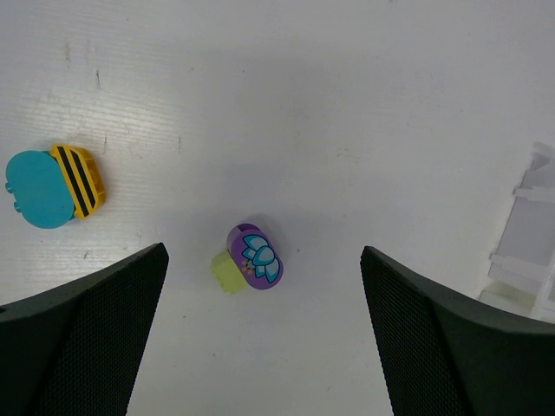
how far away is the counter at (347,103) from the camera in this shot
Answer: About 356 millimeters
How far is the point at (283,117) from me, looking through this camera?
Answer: About 340 millimeters
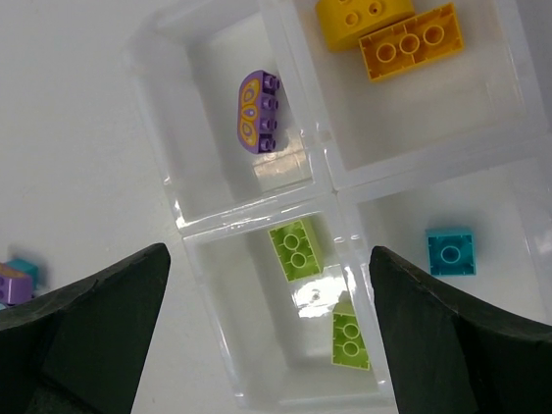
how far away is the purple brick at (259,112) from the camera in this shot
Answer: About 293 millimeters
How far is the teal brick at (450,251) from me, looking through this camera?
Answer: About 278 millimeters
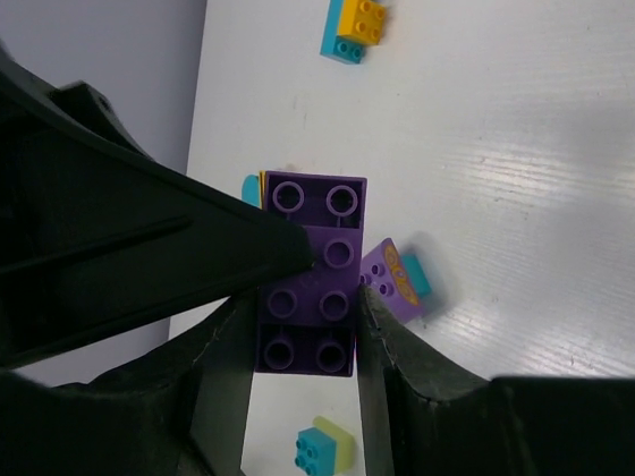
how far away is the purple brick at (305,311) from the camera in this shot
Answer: About 140 millimeters
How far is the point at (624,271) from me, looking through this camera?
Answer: About 232 millimeters
